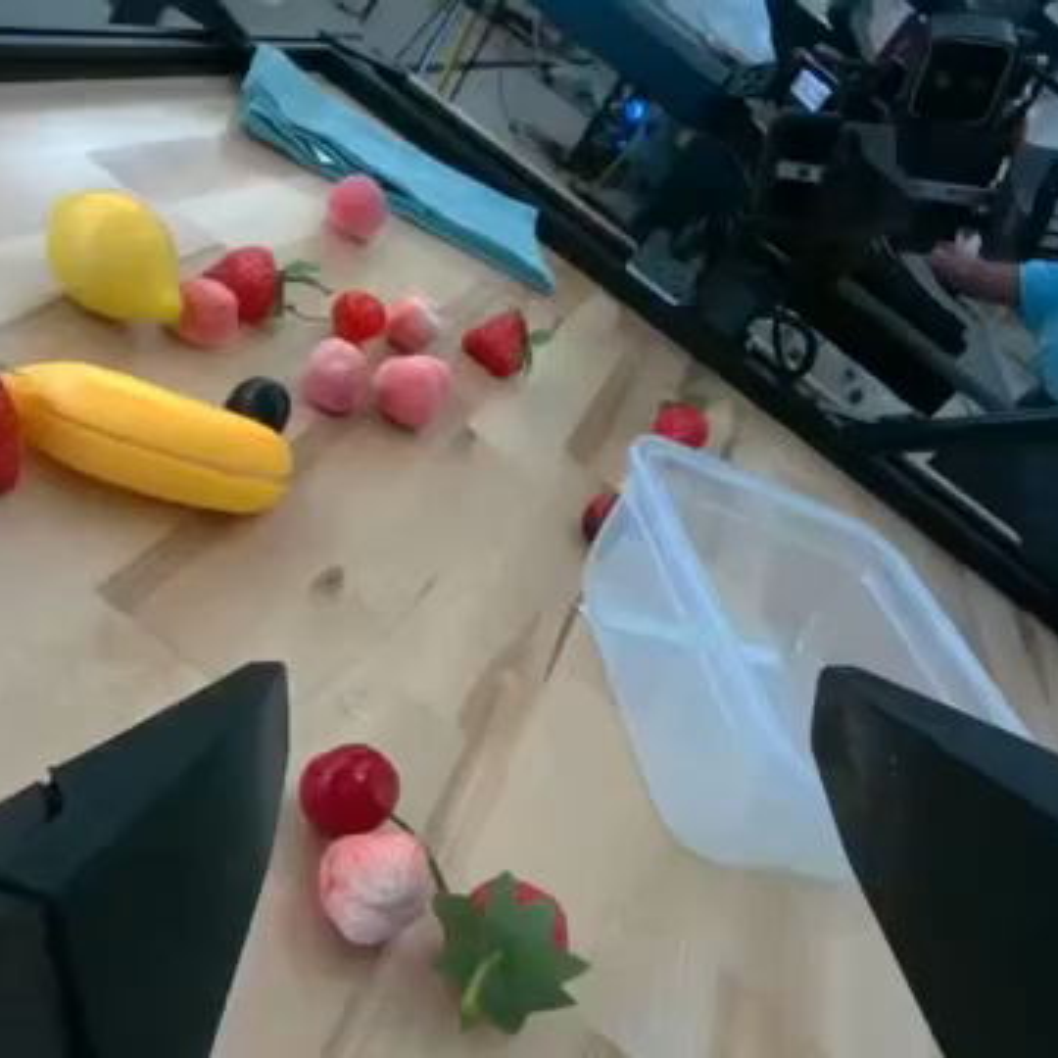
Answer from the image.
**Question:** If the robot turned its wrist camera as little as possible so that the banana just slipped out of view, would it turn left or right?
**Answer:** Right.

**Question:** Moving sideways, through which edge could the lemon leave the frame after the shorter trip: left or right?
**Answer:** Left.

**Question:** If a printer prints this photo starting from its top edge, which of the banana or the lemon gets printed first?
**Answer:** The lemon.

